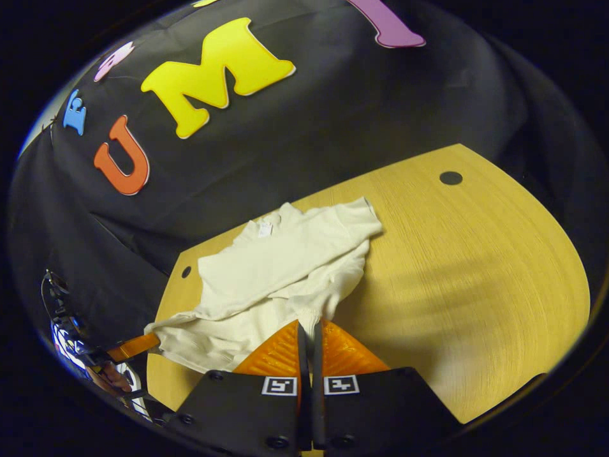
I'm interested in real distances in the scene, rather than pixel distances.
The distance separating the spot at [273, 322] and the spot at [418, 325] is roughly 23.5 centimetres.
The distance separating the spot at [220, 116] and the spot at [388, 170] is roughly 47.6 centimetres.
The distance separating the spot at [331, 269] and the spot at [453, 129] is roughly 56.6 centimetres.
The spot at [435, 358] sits 16.8 centimetres from the camera.
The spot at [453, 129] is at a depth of 41.1 centimetres.
